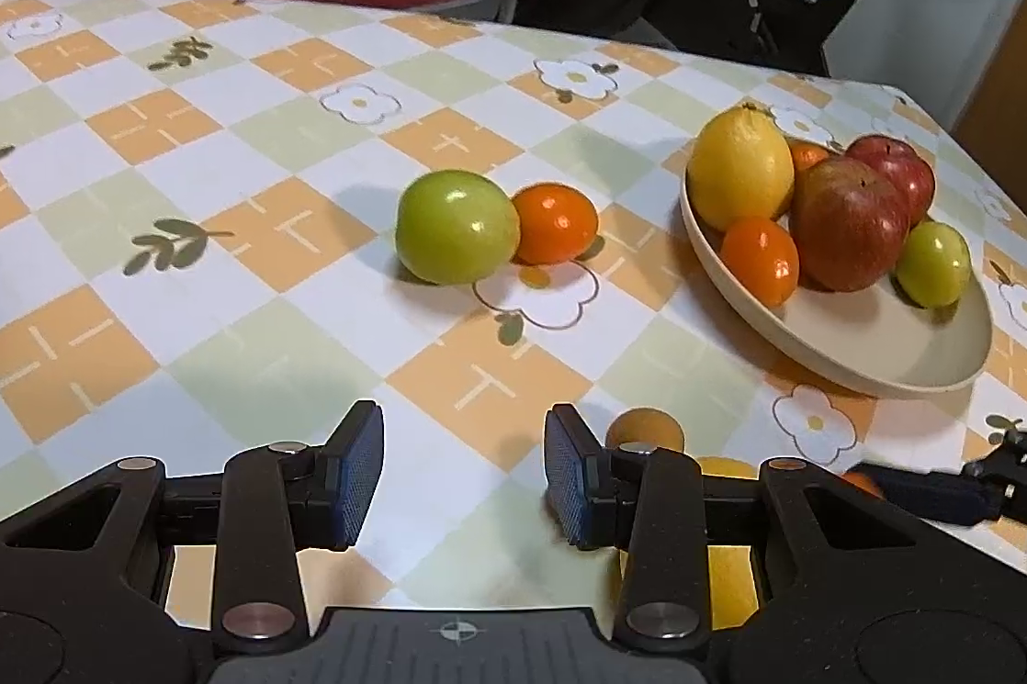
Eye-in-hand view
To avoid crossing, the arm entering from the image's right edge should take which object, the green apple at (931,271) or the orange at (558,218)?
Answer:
the green apple
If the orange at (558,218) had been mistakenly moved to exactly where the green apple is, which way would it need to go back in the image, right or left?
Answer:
left
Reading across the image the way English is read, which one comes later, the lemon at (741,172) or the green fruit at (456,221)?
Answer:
the lemon
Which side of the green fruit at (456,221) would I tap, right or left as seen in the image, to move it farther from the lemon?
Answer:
right
